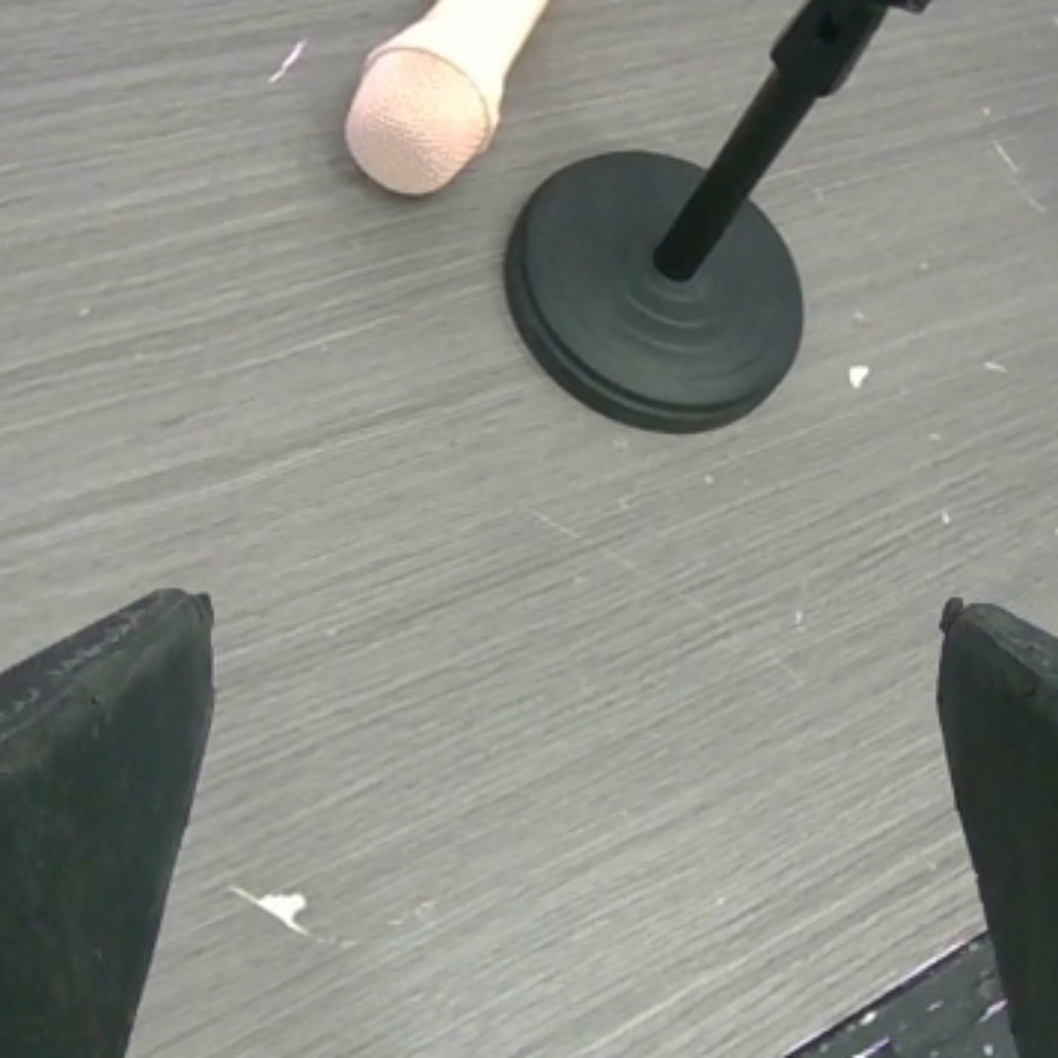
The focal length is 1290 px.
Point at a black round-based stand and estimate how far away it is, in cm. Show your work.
Pixel: (670, 349)
Edges: (528, 207), (780, 380)
Span in the image = sqrt((780 - 528)^2 + (380 - 207)^2) = 306 px
Physical span: about 10.9 cm
Depth = focal length * physical span / span in the image = 1290 * 10.9 / 306 = 46.0 cm
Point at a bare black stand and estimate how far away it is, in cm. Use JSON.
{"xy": [652, 268], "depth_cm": 45.4}
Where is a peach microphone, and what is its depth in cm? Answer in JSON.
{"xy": [432, 84], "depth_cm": 42.5}
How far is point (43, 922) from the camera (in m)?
0.102
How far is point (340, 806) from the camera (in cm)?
36.5
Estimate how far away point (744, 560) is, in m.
0.442
